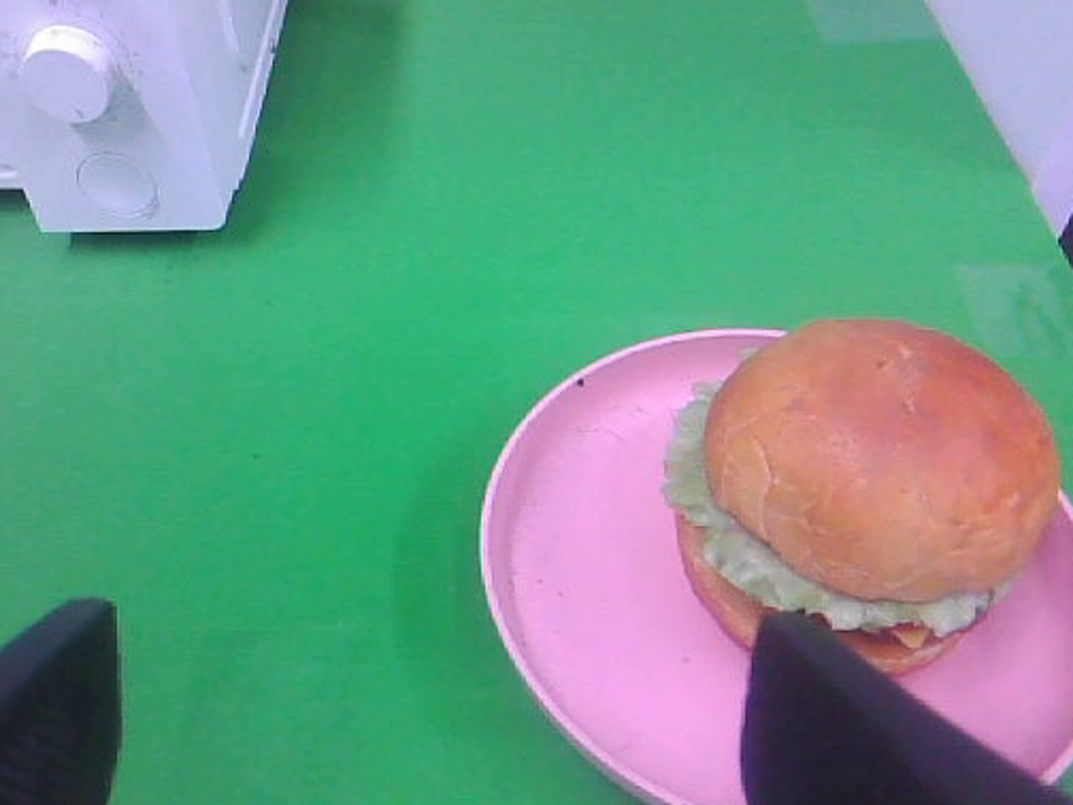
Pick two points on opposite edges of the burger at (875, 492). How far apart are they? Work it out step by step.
True span ≈ 11.8 cm
Edge pixels: (667, 456), (1046, 523)
Span in the image = sqrt((1046 - 667)^2 + (523 - 456)^2) = 385 px
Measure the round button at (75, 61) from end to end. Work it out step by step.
True span ≈ 3.8 cm
Edge pixels: (49, 114), (90, 32)
Span in the image = sqrt((90 - 49)^2 + (114 - 32)^2) = 92 px
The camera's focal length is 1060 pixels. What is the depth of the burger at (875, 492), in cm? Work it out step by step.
Depth = focal length * true span / span in the image = 1060 * 11.8 / 385 = 32.5 cm
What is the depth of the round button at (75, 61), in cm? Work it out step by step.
Depth = focal length * true span / span in the image = 1060 * 3.8 / 92 = 43.8 cm
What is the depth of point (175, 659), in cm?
38.0
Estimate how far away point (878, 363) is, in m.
0.307
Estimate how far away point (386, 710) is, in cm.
36.2
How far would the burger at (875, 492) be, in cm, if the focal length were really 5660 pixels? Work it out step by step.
Depth = focal length * true span / span in the image = 5660 * 11.8 / 385 = 173.5 cm
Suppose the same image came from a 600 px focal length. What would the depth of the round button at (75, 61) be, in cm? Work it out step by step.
Depth = focal length * true span / span in the image = 600 * 3.8 / 92 = 24.8 cm
